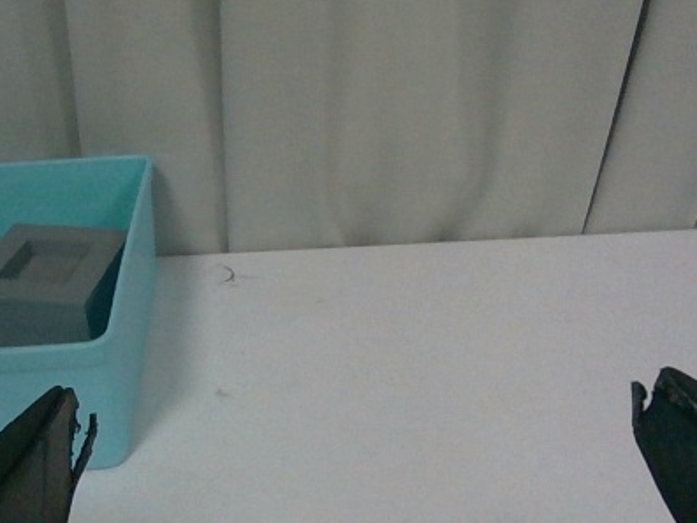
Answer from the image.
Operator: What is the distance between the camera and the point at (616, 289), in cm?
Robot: 60 centimetres, roughly.
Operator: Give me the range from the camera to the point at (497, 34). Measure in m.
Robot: I'd say 0.54 metres.
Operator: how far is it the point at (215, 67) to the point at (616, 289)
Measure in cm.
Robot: Straight line: 37 centimetres.
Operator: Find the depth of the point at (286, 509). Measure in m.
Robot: Somewhere near 0.40 metres.
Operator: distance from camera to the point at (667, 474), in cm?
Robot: The point at (667, 474) sits about 10 centimetres away.
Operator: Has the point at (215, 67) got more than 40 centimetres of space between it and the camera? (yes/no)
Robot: Yes
